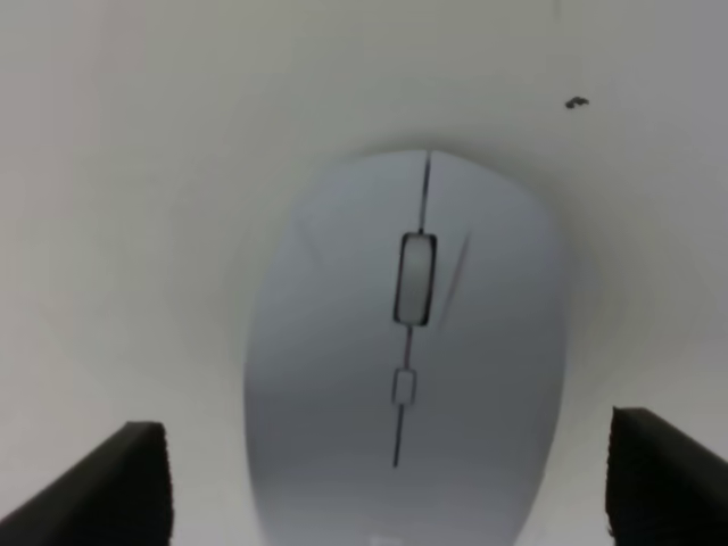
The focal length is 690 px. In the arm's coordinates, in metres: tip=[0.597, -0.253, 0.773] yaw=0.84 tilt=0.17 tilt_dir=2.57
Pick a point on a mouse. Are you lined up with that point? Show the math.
Mouse: at (406, 353)
Going straight down, the gripper lands at: (380, 431)
Error right in the picture ≈ 0.005 m
Error up in the picture ≈ 0.014 m
Picture right, in the arm's axes = (cos(yaw), sin(yaw)) = (cos(0.84), sin(0.84)) = (0.667, 0.745)
Picture up, in the arm's axes = (-sin(yaw), cos(yaw)) = (-0.745, 0.667)
Move = error right × picture right + error up × picture up = 0.005 × (0.667, 0.745) + 0.014 × (-0.745, 0.667) = (-0.007, 0.013) m
Goal = tip + move = (0.597, -0.253) + (-0.007, 0.013) = (0.590, -0.240) m
Distance to move = √((-0.007)² + 0.013²) = 0.015 m
Lined up (within 0.02 m)? 0.015 < 0.02, so yes
